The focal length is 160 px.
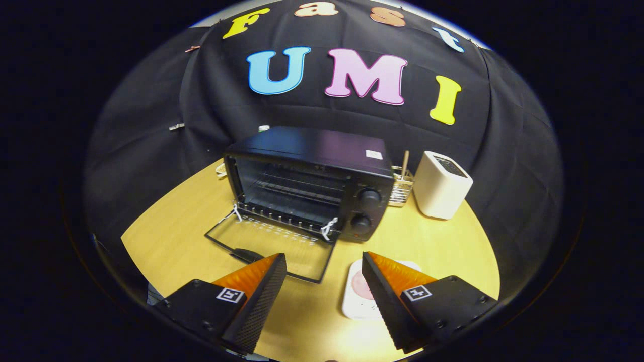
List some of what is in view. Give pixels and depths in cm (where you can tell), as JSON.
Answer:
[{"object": "round yellow tabletop", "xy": [442, 246], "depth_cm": 29.7}, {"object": "black toaster oven", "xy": [322, 176]}, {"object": "small wire basket", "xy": [401, 187]}, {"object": "white plate", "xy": [357, 297], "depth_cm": 20.8}, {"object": "white rectangular container", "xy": [441, 185], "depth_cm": 35.0}, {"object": "wire rack", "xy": [294, 189]}]

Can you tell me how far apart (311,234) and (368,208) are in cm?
15.0

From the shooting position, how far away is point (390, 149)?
753 mm

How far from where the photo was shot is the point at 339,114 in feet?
2.29

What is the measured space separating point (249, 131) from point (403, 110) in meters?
0.76

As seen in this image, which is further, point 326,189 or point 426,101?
point 426,101

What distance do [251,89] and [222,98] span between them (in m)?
0.16

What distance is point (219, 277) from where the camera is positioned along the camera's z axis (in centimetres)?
21.7

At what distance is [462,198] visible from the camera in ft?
1.11

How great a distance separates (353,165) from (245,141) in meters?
0.24

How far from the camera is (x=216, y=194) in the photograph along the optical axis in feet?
1.50

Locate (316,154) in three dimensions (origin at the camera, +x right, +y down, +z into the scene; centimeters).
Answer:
(-1.0, -5.2, 27.7)

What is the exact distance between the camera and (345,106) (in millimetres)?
676

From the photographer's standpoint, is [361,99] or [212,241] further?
[361,99]

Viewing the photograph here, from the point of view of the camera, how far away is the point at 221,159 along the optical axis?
69.4 centimetres

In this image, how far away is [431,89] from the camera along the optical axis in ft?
1.79

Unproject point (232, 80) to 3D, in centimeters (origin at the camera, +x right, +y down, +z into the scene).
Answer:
(-46.8, -61.1, 60.7)

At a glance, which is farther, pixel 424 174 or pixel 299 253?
pixel 424 174
